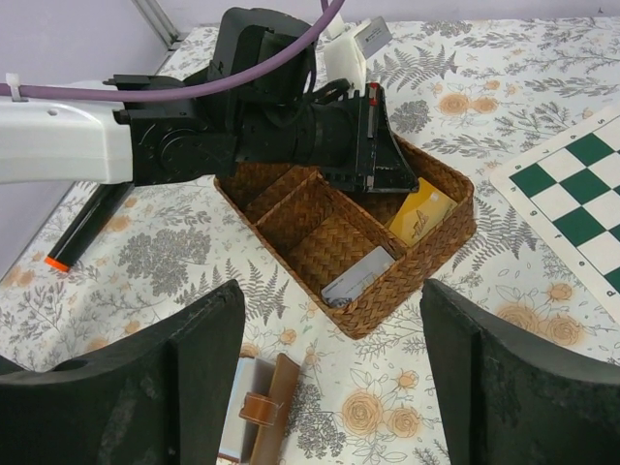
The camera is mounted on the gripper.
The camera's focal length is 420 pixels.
Operator: You're trying to reach the yellow-gold credit card. Move left or right?
Robot: right
Operator: fingers to the woven basket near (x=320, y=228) how far
Answer in m.
Robot: 0.378m
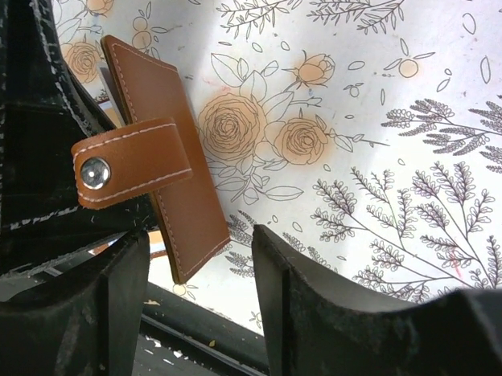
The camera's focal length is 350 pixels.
Operator: You're trying to reach the wallet. Move left or right?
Robot: left
